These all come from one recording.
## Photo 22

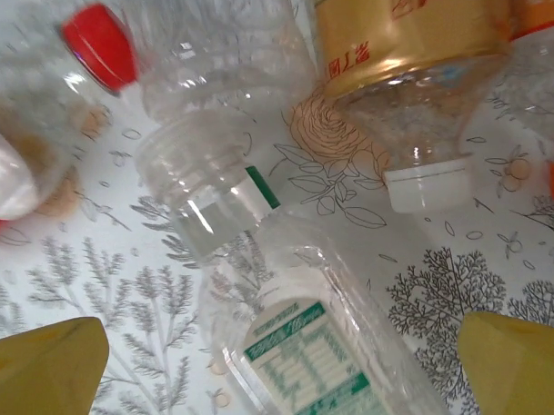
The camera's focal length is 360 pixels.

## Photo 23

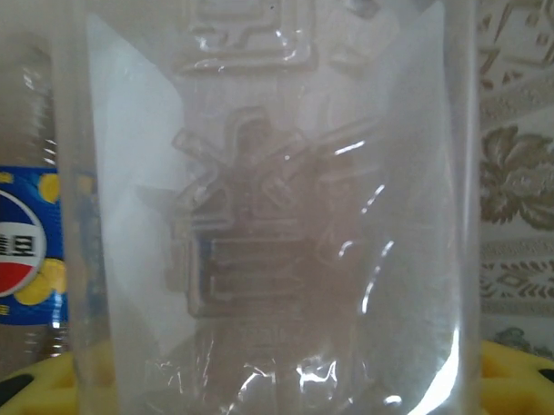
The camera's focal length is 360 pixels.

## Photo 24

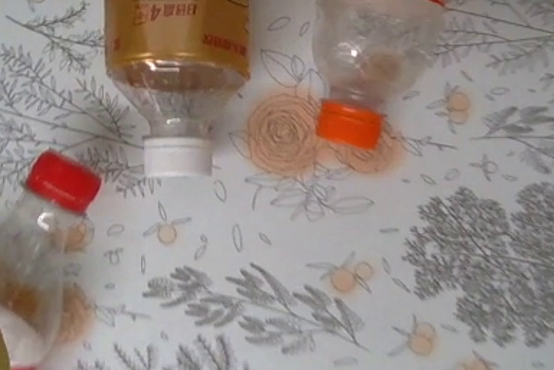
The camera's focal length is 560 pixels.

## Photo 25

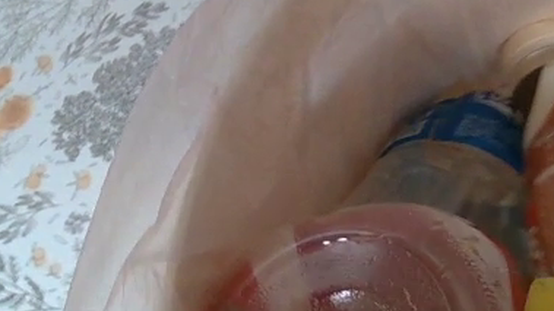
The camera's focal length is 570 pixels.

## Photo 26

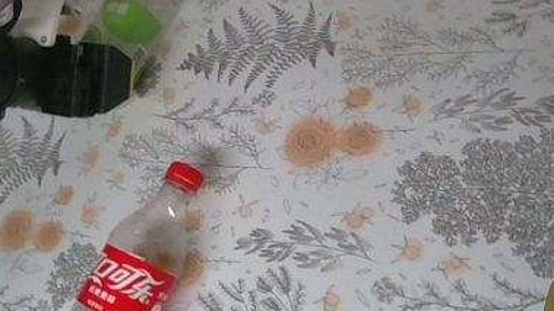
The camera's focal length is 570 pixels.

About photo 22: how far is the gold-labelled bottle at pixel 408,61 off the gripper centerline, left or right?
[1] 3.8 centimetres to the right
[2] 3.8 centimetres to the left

1

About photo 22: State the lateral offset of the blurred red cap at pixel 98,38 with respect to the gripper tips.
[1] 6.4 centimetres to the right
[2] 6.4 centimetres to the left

2

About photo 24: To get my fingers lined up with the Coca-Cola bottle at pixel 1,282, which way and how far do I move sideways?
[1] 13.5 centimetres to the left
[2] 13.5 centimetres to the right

1

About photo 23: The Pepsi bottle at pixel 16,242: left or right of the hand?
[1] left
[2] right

1

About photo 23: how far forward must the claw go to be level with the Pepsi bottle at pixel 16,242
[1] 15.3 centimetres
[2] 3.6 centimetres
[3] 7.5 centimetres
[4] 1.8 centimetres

3

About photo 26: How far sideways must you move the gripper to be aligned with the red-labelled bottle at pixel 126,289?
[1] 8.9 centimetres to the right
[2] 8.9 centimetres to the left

2

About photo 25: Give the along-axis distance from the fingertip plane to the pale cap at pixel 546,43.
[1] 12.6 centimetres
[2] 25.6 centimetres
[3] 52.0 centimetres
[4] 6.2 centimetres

1

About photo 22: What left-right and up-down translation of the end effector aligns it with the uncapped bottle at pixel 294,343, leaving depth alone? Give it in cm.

0.4 centimetres to the right / 1.7 centimetres down

